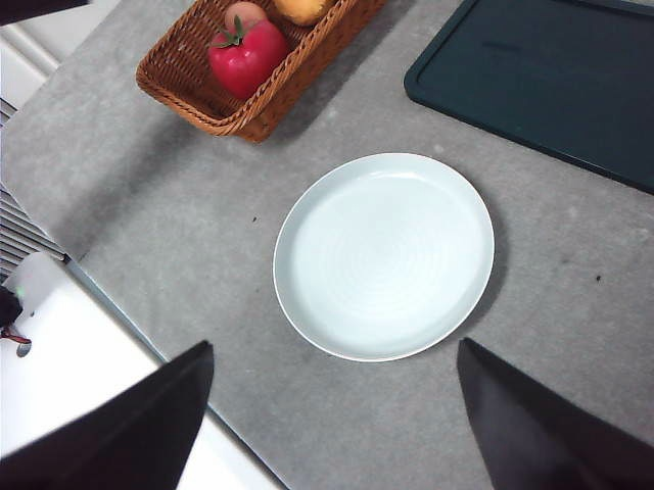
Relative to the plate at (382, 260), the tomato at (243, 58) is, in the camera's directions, 13.2 cm left, 20.0 cm up and 7.5 cm forward.
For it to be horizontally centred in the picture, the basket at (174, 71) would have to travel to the right.
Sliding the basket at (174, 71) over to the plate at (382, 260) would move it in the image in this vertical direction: down.
